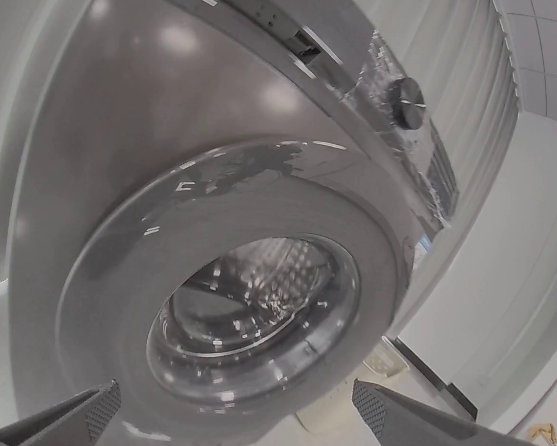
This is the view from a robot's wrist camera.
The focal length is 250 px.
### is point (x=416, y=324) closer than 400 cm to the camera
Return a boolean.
true

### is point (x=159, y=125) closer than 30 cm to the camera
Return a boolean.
true

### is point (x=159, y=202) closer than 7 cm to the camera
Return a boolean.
false

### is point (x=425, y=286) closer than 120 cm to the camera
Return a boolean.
false

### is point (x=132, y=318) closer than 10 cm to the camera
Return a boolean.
false

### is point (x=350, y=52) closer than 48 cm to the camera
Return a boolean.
true

